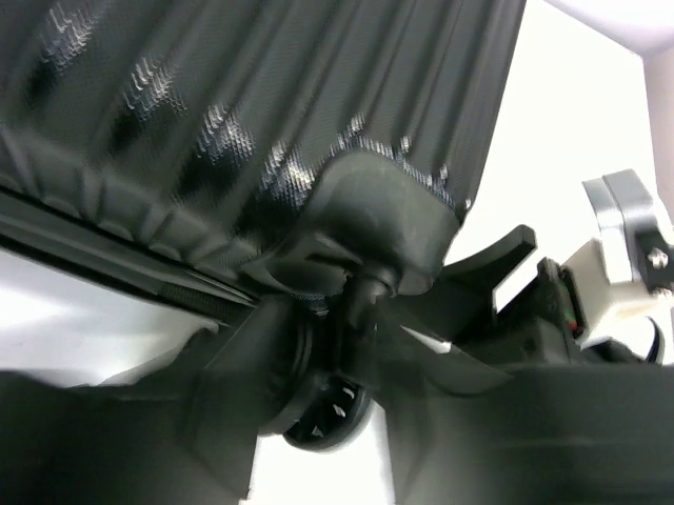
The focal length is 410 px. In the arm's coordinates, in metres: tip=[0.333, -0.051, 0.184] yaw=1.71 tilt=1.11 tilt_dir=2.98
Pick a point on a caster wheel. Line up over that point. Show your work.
Caster wheel: at (324, 408)
Going straight down, the gripper lands at: (203, 311)
Gap right in the picture ≈ 0.003 m
Gap up in the picture ≈ -0.038 m
Picture right, in the arm's axes = (cos(yaw), sin(yaw)) = (cos(1.71), sin(1.71)) = (-0.139, 0.990)
Picture up, in the arm's axes = (-sin(yaw), cos(yaw)) = (-0.990, -0.139)
Move = gap right · picture right + gap up · picture up = 0.003 · (-0.139, 0.990) + (-0.038) · (-0.990, -0.139) = (0.037, 0.008) m
New position = tip + move = (0.333, -0.051) + (0.037, 0.008) = (0.370, -0.043) m
Distance to move = √(0.037² + 0.008²) = 0.038 m
Lined up before moving (within 0.02 m)? 0.038 ≥ 0.02, so no
